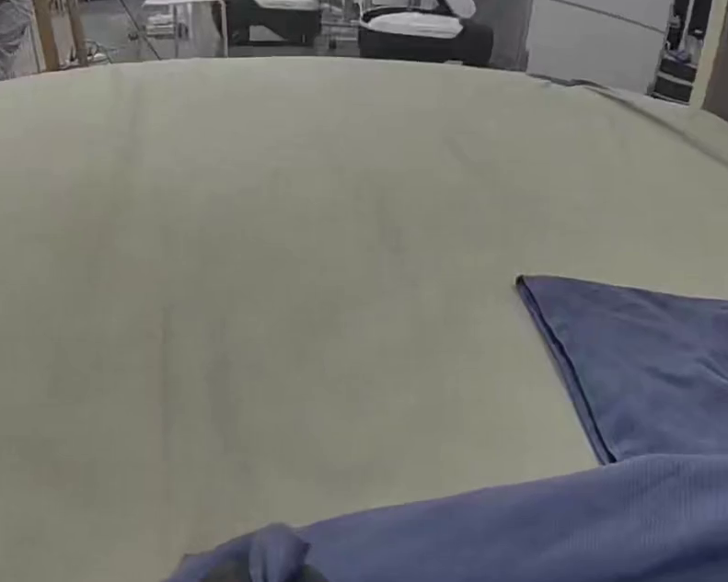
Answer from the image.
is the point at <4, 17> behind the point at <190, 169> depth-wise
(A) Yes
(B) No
(A) Yes
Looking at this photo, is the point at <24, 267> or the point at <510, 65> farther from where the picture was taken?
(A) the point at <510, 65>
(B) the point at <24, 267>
(A) the point at <510, 65>
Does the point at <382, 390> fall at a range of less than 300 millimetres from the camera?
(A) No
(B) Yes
(B) Yes
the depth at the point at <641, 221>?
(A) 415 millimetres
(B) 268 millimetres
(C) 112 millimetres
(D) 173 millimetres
(A) 415 millimetres
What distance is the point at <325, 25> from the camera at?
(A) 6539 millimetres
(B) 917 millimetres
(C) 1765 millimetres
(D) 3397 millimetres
(D) 3397 millimetres
